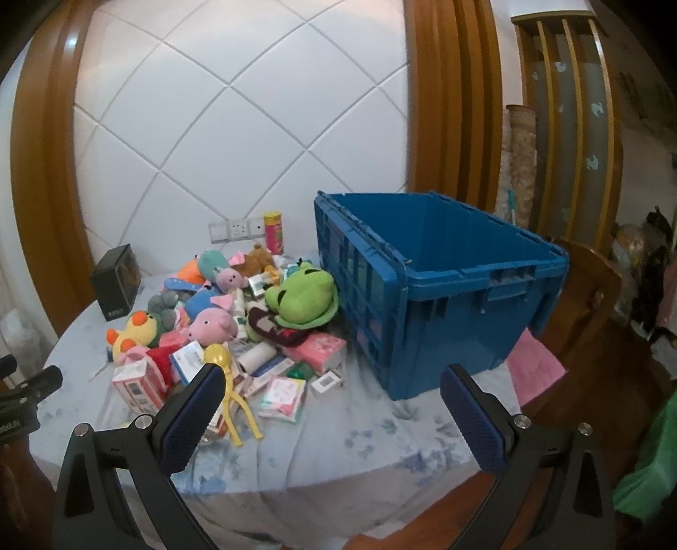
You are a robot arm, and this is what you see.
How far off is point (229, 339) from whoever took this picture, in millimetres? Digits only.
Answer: 539
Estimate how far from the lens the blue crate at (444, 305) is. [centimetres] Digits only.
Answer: 33.0
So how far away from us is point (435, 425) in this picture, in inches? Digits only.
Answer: 16.1
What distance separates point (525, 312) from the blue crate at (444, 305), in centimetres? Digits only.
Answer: 25.5
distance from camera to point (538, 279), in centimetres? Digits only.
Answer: 34.9
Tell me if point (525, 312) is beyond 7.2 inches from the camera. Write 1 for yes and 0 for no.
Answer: 1
